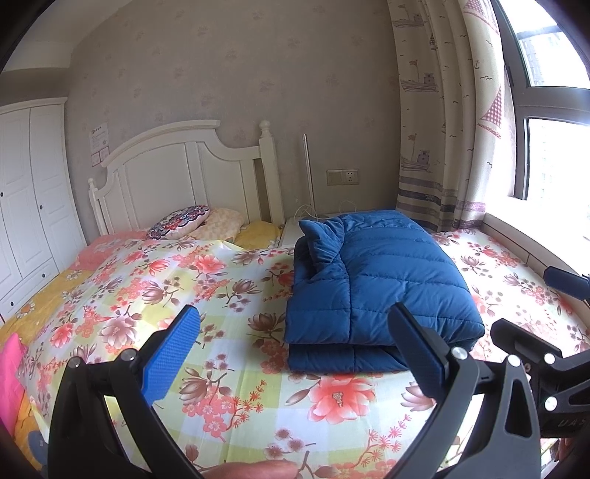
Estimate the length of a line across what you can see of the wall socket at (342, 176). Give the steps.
Real size: about 17.6 cm
Edge pixels: (326, 177), (358, 176)
Size in the image = sqrt((358 - 326)^2 + (177 - 176)^2) = 32 px
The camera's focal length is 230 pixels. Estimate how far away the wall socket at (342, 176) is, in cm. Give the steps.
Depth = focal length * real size / size in the image = 230 * 17.6 / 32 = 126.5 cm
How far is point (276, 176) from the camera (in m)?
1.169
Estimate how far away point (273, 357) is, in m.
0.280
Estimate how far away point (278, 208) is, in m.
1.239
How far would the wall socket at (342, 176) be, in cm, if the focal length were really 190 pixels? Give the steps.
Depth = focal length * real size / size in the image = 190 * 17.6 / 32 = 104.5 cm
